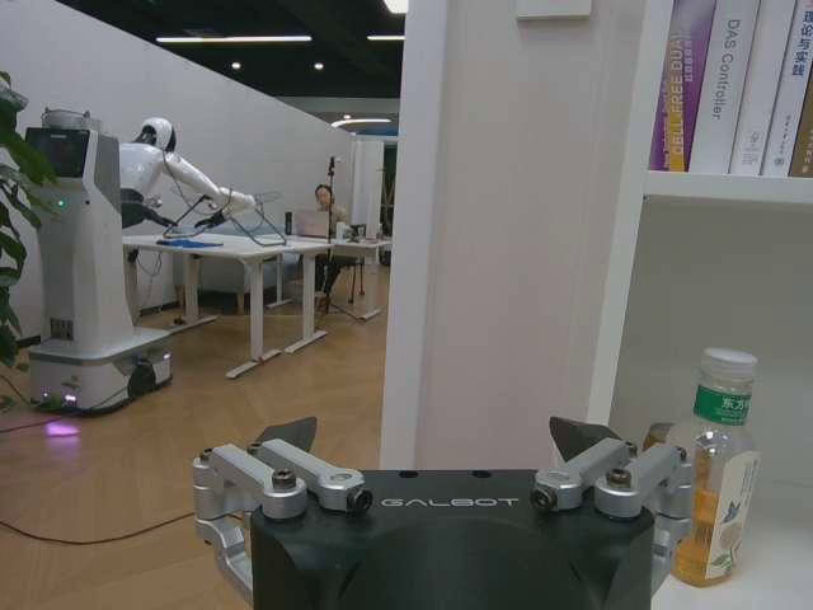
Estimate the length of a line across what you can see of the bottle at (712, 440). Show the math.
Real size ≈ 20.3 cm
Opposite edges: (710, 348), (716, 582)
Size in pixels = √((716 - 710)² + (582 - 348)²) = 234 px
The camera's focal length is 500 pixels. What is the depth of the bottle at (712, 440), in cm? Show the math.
Depth = focal length · real size / size in pixels = 500 · 20.3 / 234 = 43.4 cm
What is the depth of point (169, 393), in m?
2.622
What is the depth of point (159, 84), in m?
4.019
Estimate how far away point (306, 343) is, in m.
3.655
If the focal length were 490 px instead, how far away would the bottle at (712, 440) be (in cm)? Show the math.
Depth = focal length · real size / size in pixels = 490 · 20.3 / 234 = 42.5 cm
